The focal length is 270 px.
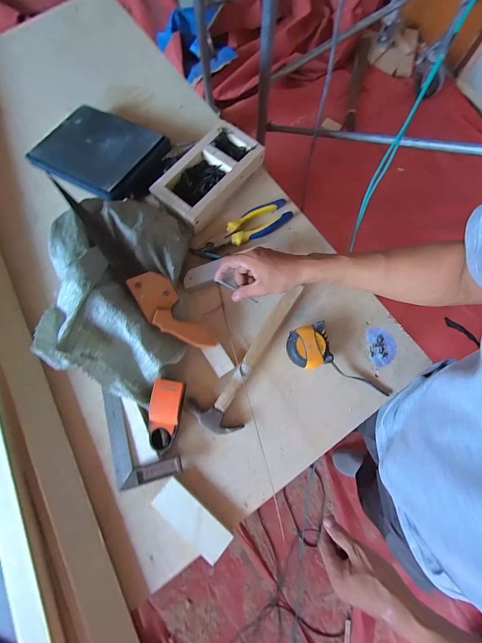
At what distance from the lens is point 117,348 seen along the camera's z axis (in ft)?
1.493

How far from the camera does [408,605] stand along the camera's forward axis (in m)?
0.296

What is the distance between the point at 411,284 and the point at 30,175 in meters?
0.734

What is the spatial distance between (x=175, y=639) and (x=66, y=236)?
1422 millimetres

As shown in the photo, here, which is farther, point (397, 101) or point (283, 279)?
point (397, 101)

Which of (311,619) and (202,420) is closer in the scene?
(202,420)

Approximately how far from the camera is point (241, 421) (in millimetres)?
474

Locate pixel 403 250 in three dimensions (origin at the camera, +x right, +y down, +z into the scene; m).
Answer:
(0.221, -0.096, 0.368)

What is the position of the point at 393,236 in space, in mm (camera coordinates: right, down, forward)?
(780, -434, 1390)

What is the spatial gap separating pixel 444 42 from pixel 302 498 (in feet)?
7.614

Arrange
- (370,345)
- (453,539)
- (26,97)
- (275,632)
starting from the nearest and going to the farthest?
(453,539) < (370,345) < (26,97) < (275,632)

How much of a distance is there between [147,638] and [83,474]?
1059 mm

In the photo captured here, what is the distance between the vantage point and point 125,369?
0.458 m

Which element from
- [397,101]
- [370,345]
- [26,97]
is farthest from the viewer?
[397,101]

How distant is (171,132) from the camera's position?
0.616m

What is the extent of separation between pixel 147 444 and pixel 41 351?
21.6cm

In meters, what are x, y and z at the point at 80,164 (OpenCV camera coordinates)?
(-0.303, -0.295, 0.513)

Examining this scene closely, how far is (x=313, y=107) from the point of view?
1.519m

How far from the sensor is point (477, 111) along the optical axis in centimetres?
148.2

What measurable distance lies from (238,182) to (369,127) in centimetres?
152.8

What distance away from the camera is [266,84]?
1332 millimetres

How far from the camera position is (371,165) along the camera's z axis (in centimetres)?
138.5

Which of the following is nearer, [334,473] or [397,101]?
[334,473]
